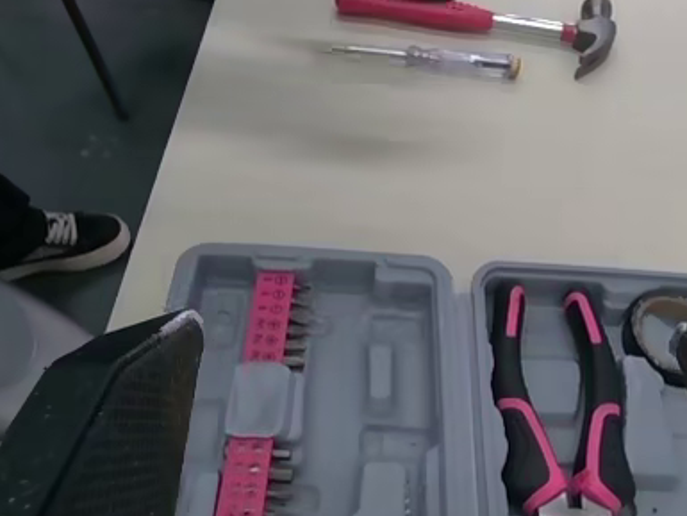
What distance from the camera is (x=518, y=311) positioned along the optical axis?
0.295 meters

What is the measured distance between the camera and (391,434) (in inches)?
10.38

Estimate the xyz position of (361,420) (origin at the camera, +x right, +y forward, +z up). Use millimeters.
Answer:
(7, 267, -63)

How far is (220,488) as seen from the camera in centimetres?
24.2

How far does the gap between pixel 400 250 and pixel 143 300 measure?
119 millimetres

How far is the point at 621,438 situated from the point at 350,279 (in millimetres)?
129

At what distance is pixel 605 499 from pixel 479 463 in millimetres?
47

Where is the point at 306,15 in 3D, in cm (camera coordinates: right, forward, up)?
(-2.3, 45.5, 15.5)

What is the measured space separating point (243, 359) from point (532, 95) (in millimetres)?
254

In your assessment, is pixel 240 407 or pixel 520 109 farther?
pixel 520 109

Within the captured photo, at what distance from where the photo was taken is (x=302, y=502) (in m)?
0.244

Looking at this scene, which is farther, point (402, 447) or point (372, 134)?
point (372, 134)

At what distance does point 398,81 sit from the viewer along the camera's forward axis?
419mm

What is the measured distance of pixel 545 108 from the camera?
41.3cm

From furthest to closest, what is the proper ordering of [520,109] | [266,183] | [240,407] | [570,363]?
1. [520,109]
2. [266,183]
3. [570,363]
4. [240,407]

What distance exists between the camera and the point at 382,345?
28.8 cm

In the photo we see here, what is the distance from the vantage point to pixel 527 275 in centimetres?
30.6

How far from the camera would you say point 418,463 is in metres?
0.255

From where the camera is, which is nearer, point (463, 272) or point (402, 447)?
point (402, 447)

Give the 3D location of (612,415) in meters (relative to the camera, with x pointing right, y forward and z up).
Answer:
(0.106, 0.265, -0.062)

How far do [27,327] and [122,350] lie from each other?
1.112 ft

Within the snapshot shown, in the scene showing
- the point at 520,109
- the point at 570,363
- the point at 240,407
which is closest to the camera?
the point at 240,407

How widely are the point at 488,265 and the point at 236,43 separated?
222 millimetres
